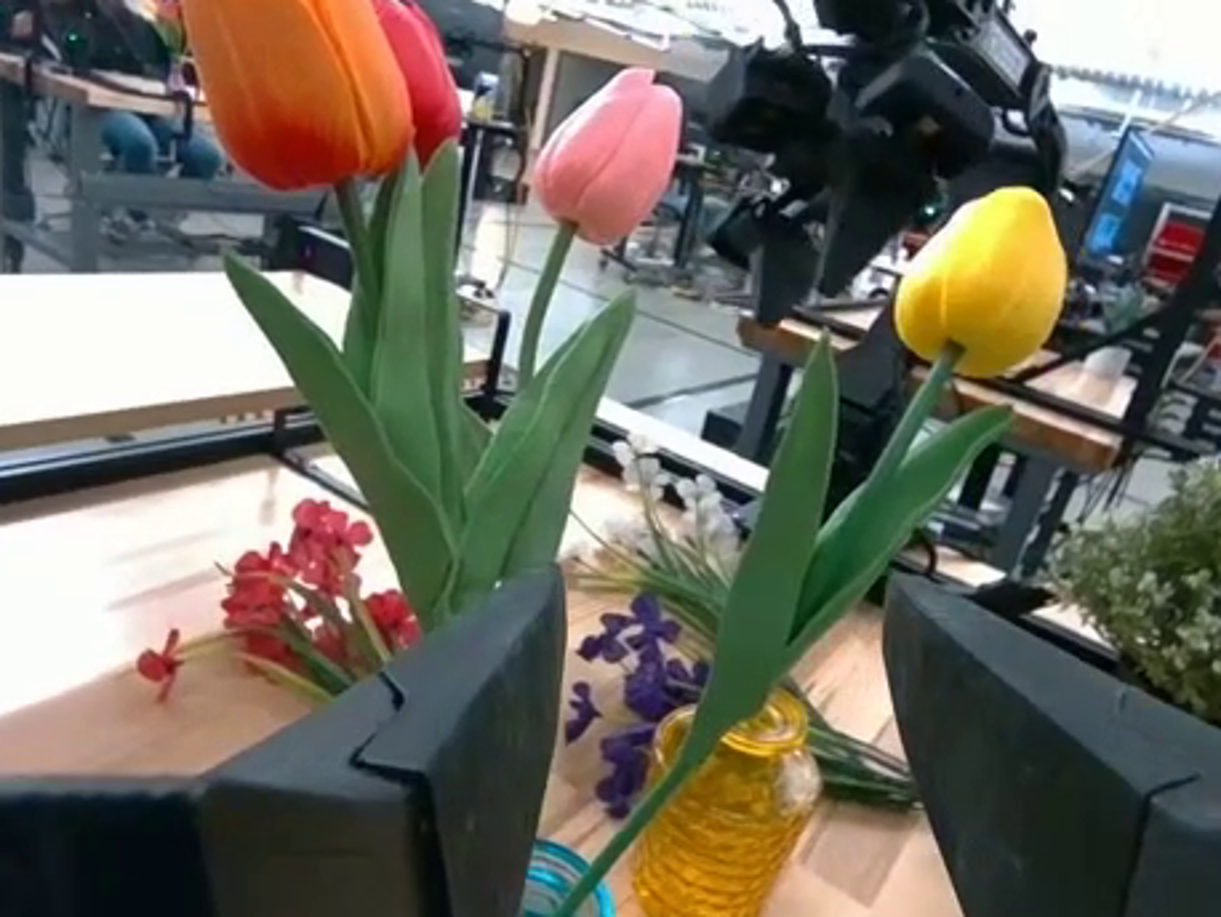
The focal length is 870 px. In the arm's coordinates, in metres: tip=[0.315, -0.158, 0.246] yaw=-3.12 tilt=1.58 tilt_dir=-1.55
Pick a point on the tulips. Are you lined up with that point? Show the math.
Tulips: pixel (598, 163)
Where the gripper would land if it went straight down: below the image
Error right in the image ≈ -0.039 m
Error up in the image ≈ 0.127 m
Image right, in the arm's axes = (cos(yaw), sin(yaw)) = (cos(-3.12), sin(-3.12)) = (-1.000, -0.022)
Image up, in the arm's axes = (-sin(yaw), cos(yaw)) = (0.022, -1.000)
Move = error right * image right + error up * image up = -0.039 * (-1.000, -0.022) + 0.127 * (0.022, -1.000) = (0.042, -0.126) m
Goal = tip + move = (0.315, -0.158) + (0.042, -0.126) = (0.357, -0.284) m
Distance to move = sqrt(0.042^2 + (-0.126)^2) = 0.133 m
Lined up (within 0.02 m)? 0.133 >= 0.02, so no
